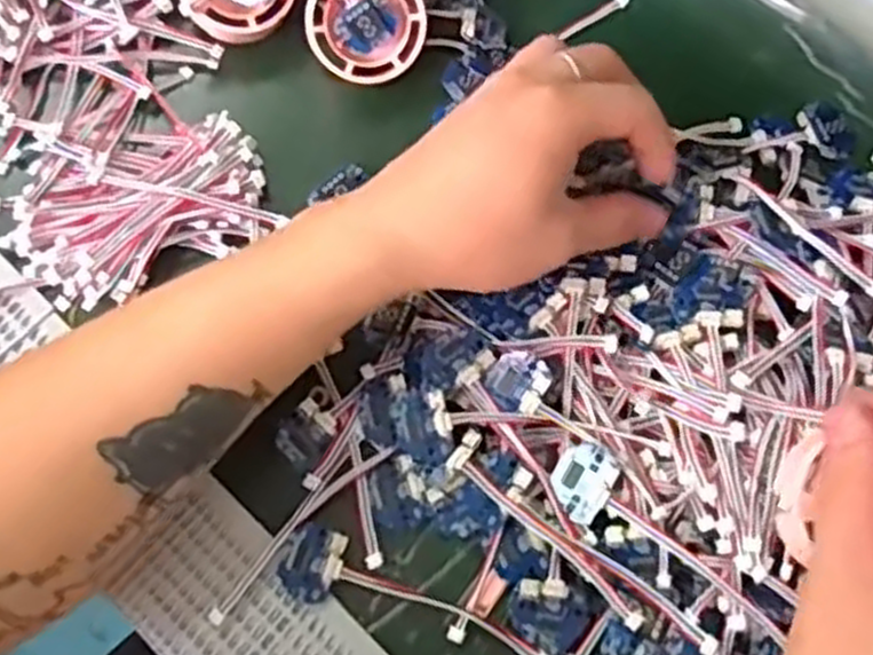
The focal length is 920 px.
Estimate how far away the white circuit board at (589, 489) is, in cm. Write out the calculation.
Edge pixels: (605, 448), (570, 520)
Actual span ≈ 3.0 cm
Apparent span = √((605 − 570)² + (520 − 448)²) = 80 px
Depth = focal length × actual span / apparent span = 920 × 3.0 / 80 = 34.5 cm
